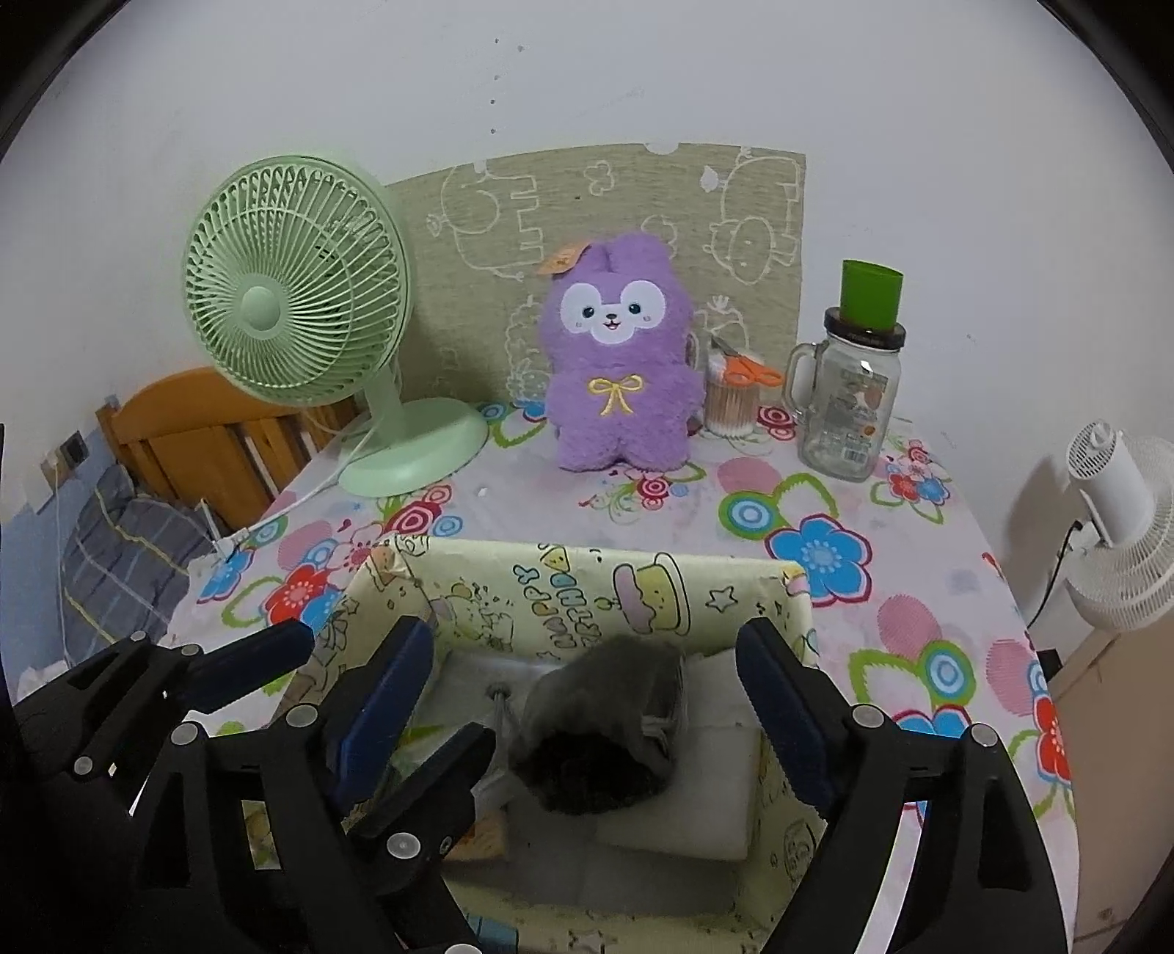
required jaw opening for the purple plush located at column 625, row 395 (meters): 0.118
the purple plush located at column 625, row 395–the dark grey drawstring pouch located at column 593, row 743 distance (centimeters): 27.8
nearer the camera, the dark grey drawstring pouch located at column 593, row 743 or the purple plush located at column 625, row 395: dark grey drawstring pouch
